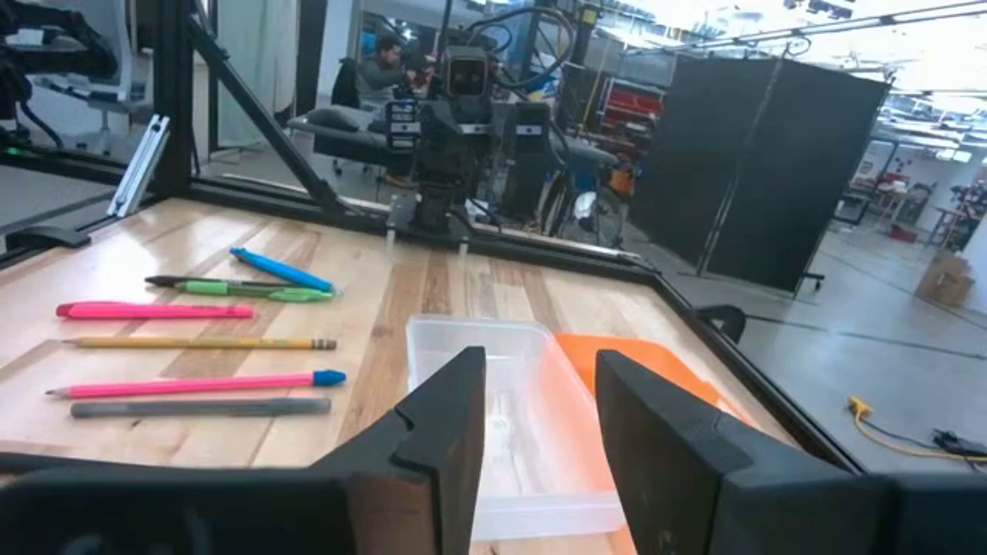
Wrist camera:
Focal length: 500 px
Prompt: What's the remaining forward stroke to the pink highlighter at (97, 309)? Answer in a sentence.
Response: Along where the gripper points, the separation between its tips and the pink highlighter at (97, 309) is 26.7 centimeters.

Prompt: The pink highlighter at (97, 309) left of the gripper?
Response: yes

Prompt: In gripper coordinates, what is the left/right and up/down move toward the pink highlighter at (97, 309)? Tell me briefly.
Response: Move 32.8 centimeters to the left and 10.5 centimeters down.

